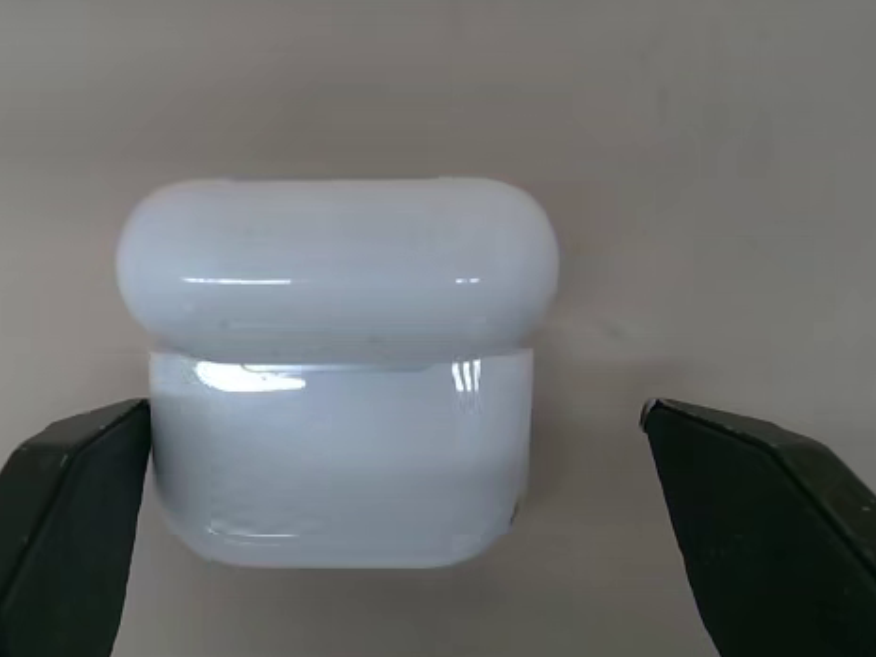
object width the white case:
46 mm
